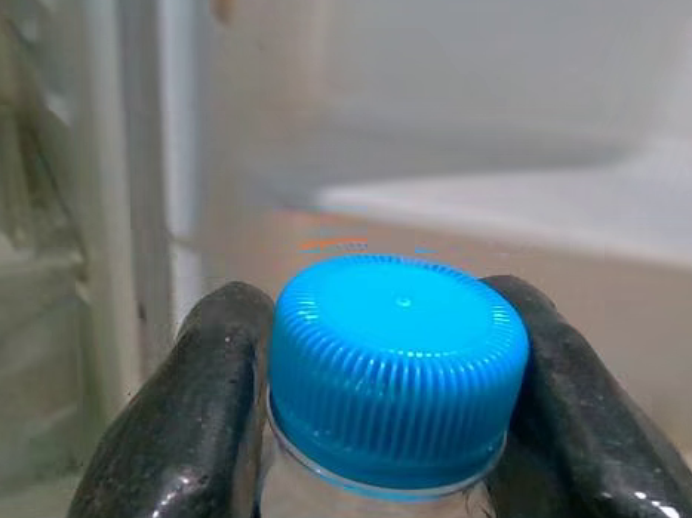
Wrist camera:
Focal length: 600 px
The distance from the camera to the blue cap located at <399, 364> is 63 millimeters.
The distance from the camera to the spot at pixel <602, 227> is 179 millimeters.
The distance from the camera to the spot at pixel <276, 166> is 173 millimeters.
